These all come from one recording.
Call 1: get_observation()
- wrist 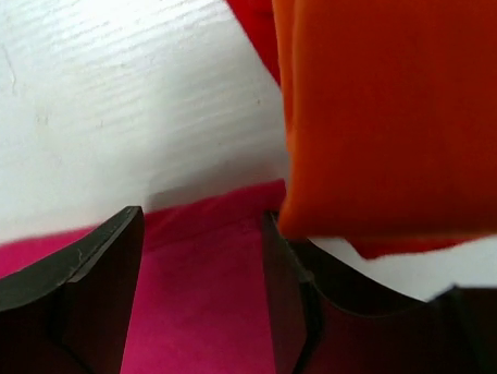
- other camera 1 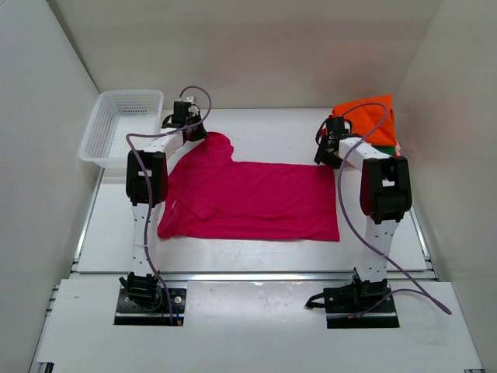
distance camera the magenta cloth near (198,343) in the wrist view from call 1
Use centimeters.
The camera is 18.4 centimeters from the magenta cloth near (198,343) in the wrist view from call 1.
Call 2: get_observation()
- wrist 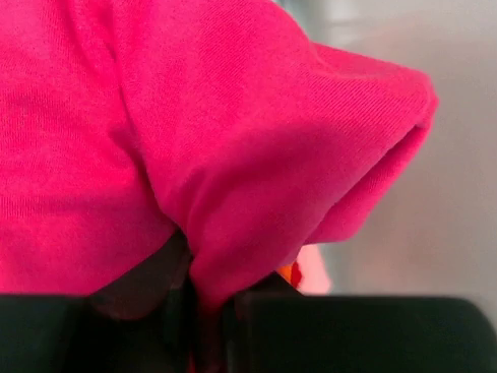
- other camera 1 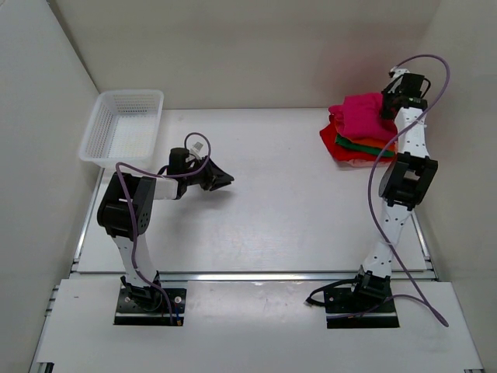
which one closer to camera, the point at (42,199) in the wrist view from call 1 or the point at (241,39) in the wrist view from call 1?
the point at (241,39) in the wrist view from call 1
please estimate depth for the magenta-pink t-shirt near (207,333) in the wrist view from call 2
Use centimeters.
It's 9.4 centimeters away.
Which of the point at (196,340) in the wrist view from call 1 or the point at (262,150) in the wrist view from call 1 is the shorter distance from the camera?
The point at (262,150) in the wrist view from call 1 is closer to the camera.
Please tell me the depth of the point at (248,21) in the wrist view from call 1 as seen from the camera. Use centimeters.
Its depth is about 13.4 centimeters.
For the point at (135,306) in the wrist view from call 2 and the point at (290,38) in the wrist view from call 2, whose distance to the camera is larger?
The point at (290,38) in the wrist view from call 2.
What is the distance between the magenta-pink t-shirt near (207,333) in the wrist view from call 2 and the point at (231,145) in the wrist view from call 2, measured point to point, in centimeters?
Somewhere around 4.5 centimeters.
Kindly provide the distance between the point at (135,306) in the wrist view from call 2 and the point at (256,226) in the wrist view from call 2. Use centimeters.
Roughly 3.2 centimeters.
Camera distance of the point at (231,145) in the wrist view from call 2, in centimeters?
9.5 centimeters, roughly.
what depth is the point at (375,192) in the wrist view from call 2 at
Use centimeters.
About 11.1 centimeters.
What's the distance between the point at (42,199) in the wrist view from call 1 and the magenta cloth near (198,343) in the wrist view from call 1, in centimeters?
Around 8.9 centimeters.
